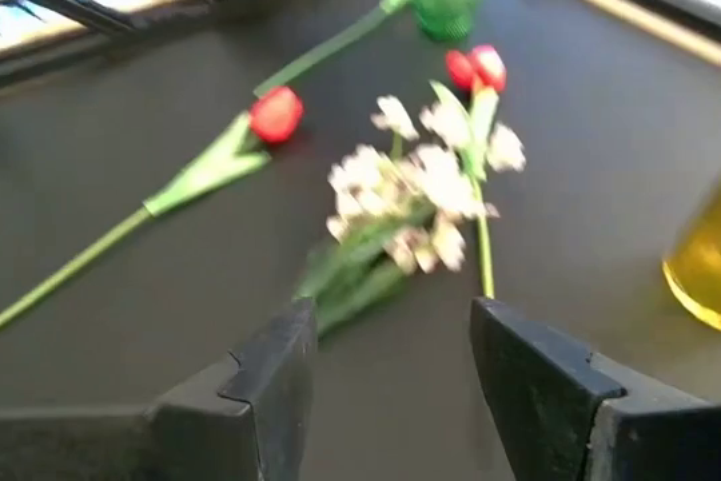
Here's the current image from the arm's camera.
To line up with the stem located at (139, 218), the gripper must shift left.
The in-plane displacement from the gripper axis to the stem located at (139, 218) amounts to 185 mm left and 46 mm down.
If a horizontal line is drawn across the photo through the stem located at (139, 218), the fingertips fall below it.
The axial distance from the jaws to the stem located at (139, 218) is 222 mm.
